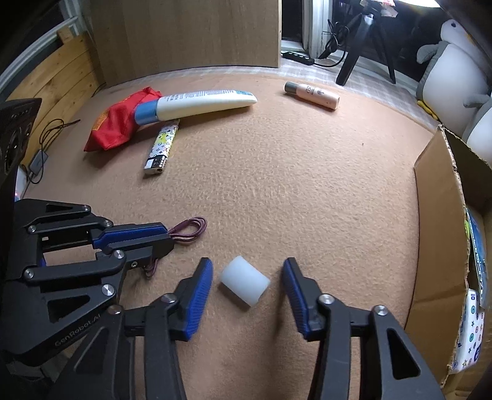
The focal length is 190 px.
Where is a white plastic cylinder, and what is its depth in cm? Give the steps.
Position in the image: (244, 285)
Endpoints: (226, 265), (261, 294)
Apparent span = sqrt((261 - 226)^2 + (294 - 265)^2) = 45 px
Actual span ≈ 2.9 cm
Depth = focal length * actual span / apparent span = 190 * 2.9 / 45 = 12.2 cm
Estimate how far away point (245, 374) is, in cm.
9.4
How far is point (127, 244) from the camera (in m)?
0.11
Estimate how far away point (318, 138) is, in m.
0.17
